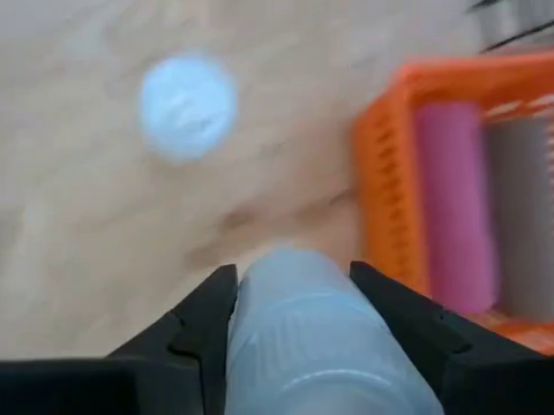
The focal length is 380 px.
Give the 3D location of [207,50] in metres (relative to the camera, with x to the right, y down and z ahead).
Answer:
(-0.035, -0.078, 0.183)

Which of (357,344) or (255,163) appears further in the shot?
(255,163)

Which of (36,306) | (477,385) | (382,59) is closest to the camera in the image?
(477,385)

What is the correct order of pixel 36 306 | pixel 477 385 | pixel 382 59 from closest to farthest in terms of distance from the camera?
pixel 477 385
pixel 36 306
pixel 382 59

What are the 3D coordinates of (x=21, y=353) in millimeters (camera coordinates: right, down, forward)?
(-122, 70, 171)

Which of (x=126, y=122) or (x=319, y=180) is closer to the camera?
(x=126, y=122)

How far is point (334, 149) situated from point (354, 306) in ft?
0.471

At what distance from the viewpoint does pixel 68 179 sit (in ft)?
0.556

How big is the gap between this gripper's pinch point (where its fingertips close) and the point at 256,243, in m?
0.092

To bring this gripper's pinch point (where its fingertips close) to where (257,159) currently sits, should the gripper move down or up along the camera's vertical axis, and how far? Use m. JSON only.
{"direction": "up", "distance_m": 0.045}

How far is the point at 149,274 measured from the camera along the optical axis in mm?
185

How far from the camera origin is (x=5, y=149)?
160 mm

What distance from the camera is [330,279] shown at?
0.086 meters

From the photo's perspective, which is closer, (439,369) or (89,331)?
(439,369)

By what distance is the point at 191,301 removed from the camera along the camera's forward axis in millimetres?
78

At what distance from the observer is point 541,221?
0.199 meters

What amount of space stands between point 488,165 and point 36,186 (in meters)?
0.222

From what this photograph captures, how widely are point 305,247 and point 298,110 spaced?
7.4 centimetres

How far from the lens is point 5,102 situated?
0.159 meters

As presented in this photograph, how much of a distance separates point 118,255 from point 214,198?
5.5cm

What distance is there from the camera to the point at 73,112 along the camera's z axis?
0.167 metres

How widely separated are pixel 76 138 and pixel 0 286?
0.077m

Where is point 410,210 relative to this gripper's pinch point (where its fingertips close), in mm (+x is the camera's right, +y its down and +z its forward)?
(54, -19, 59)

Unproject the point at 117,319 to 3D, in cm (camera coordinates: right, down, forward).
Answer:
(-8.0, 5.6, 18.3)

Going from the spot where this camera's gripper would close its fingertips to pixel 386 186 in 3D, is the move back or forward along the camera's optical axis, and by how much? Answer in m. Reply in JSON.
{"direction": "forward", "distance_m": 0.074}

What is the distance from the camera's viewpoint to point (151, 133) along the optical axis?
0.179 m

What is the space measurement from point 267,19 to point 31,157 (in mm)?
132
